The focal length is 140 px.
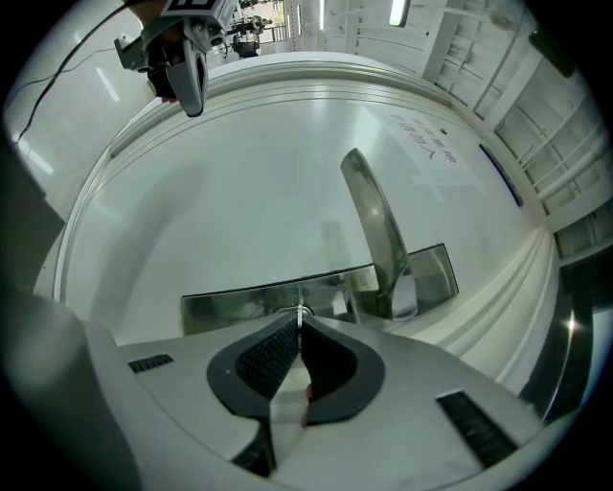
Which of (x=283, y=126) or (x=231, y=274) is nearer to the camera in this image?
(x=231, y=274)

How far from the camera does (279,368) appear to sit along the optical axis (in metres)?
0.072

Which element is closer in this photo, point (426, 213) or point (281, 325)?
point (281, 325)

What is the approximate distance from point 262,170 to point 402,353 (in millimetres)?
241

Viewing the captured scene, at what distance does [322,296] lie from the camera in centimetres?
13.5

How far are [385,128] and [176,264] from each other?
448 millimetres

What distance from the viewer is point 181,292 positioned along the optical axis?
139mm

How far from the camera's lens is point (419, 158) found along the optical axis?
0.209m

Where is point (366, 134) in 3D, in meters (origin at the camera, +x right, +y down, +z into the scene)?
(0.117, -0.211, 0.226)

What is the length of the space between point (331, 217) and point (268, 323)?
132 millimetres

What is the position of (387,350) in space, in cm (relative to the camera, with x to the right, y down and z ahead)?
(3.6, 4.7, 5.1)

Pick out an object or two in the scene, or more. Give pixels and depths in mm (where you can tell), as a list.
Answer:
- brushed lock plate [238,299]: 136 mm
- key [302,314]
- lever handle [376,225]: 97 mm

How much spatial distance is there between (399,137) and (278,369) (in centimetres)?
40.1

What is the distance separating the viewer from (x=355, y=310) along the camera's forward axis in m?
0.130

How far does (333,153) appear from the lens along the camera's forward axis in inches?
8.09

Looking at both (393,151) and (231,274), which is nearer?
(231,274)

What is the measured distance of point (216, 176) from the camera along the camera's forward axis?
7.64 inches

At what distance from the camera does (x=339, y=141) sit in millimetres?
217
